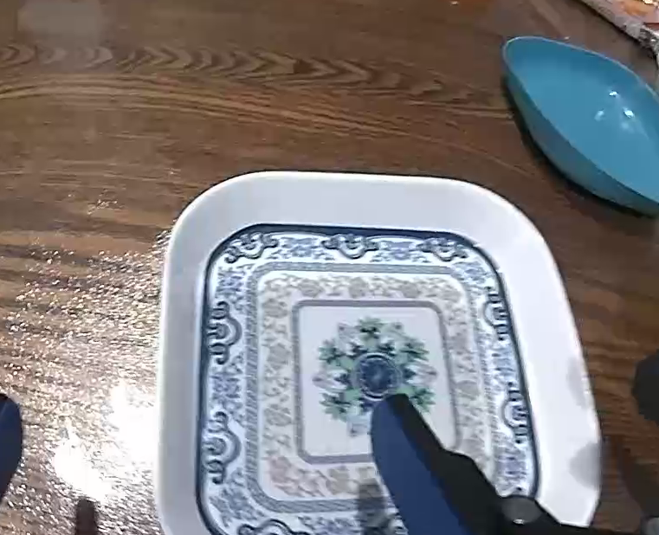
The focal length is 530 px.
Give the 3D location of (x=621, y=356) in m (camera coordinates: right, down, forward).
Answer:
(0.137, 0.039, 0.217)

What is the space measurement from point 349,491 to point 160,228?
0.122 m

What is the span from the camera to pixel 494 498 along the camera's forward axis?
8.5 cm

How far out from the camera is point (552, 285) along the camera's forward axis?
0.193 m

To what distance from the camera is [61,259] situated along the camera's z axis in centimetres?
18.5

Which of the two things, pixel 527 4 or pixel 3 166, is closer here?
pixel 3 166

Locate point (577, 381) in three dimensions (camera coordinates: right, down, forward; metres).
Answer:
(0.091, 0.040, 0.175)

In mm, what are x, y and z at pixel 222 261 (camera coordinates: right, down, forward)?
(-38, -2, 187)

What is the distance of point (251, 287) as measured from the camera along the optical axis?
0.184 metres

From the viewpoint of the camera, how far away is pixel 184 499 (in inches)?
5.43

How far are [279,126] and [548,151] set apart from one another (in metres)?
0.139

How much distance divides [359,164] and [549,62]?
17.2 cm

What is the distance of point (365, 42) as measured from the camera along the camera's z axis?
0.298 meters

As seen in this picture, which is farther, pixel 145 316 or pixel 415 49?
pixel 415 49

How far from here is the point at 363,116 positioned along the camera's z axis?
0.854ft

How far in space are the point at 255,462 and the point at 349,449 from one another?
1.19 inches

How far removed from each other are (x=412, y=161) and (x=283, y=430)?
144 mm

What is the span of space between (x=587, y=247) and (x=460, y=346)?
10.7 cm

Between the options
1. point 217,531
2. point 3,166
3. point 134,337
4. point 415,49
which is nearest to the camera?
point 217,531

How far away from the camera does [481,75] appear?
1.003ft

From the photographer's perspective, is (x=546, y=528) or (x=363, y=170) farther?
(x=363, y=170)

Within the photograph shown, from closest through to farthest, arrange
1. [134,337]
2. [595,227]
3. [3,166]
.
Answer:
[134,337], [3,166], [595,227]

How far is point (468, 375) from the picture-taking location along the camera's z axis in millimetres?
187
